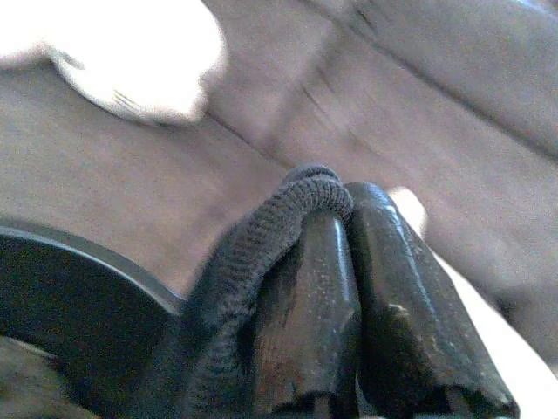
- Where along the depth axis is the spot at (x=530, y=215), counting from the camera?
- Roughly 69.0 centimeters from the viewpoint.
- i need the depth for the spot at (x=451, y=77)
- Its depth is about 64.8 centimeters.
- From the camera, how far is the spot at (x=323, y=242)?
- It's 6.5 centimeters away.
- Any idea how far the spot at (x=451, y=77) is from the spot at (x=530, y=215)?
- Approximately 31.2 centimeters.
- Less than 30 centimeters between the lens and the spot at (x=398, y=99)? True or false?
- False
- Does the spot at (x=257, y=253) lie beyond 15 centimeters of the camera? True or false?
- False
